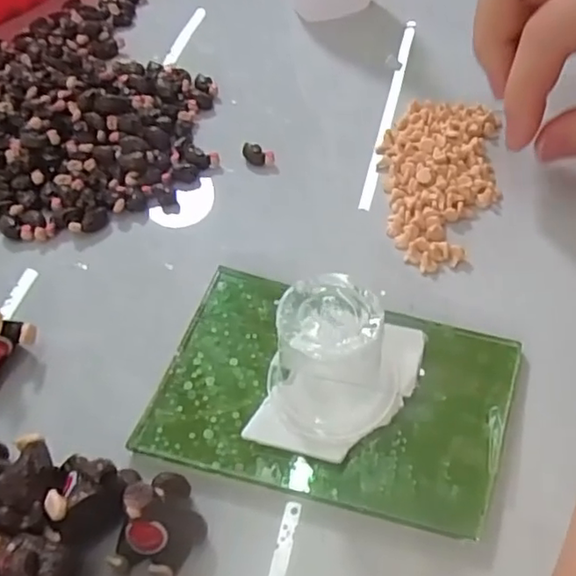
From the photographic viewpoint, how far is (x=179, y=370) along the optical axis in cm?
19.6

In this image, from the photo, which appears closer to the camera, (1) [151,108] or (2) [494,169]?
(2) [494,169]

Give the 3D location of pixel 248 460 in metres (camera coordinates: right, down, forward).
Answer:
(-0.011, 0.048, 0.176)

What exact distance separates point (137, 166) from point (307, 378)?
0.116 metres

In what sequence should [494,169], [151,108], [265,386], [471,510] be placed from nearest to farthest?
[471,510] → [265,386] → [494,169] → [151,108]

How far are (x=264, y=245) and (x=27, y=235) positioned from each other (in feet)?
0.288

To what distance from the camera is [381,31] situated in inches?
12.88

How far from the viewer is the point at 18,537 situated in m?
0.158

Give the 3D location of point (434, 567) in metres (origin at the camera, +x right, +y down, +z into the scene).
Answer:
(0.038, 0.073, 0.160)

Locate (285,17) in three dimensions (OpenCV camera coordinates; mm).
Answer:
(-1, -138, 313)

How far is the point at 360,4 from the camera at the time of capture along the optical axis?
32.2 centimetres

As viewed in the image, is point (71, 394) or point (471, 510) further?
point (71, 394)

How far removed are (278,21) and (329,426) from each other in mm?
223

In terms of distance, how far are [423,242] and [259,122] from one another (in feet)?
0.480

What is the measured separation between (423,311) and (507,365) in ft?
0.110

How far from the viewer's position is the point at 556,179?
0.777 ft

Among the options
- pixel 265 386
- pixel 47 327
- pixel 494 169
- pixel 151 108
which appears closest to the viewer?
pixel 265 386

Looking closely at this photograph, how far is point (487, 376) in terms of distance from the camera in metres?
0.186

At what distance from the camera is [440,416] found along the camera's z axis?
17.9 cm

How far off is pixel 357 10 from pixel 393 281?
179 millimetres

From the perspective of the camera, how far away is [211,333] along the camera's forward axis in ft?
0.669

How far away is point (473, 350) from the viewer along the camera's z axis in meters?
0.192

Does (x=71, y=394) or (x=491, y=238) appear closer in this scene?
(x=71, y=394)
